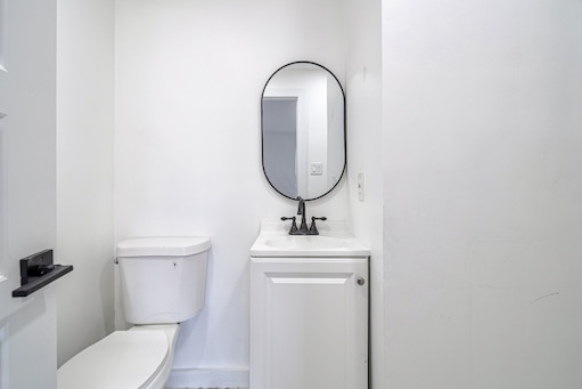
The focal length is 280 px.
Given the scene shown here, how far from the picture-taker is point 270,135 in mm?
1512

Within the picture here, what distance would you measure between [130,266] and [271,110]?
1053mm

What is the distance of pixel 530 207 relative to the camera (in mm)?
955

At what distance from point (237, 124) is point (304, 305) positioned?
38.6 inches

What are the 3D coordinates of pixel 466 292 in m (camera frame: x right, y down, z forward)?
(0.58, 0.32, 0.95)

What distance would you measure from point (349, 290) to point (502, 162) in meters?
0.70

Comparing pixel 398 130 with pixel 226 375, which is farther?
pixel 226 375

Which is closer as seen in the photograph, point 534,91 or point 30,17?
point 30,17

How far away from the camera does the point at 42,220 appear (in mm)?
633

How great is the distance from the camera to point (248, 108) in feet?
4.98

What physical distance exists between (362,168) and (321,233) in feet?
1.59

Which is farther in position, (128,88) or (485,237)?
(128,88)

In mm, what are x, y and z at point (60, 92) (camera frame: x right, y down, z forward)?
(-951, -421, 1110)

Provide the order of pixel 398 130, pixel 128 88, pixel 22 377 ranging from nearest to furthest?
pixel 22 377, pixel 398 130, pixel 128 88

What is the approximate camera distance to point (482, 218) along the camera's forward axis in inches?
37.3

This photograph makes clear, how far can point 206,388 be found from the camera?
1495mm

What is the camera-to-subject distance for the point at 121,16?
1464mm

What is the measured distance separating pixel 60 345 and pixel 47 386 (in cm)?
65

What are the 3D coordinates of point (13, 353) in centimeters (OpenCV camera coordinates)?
(-56, 31, 55)

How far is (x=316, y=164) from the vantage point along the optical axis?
4.99 ft

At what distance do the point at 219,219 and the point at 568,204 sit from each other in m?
1.45

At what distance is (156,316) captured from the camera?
1.32 meters

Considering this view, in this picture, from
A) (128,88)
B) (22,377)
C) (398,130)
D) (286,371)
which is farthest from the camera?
(128,88)
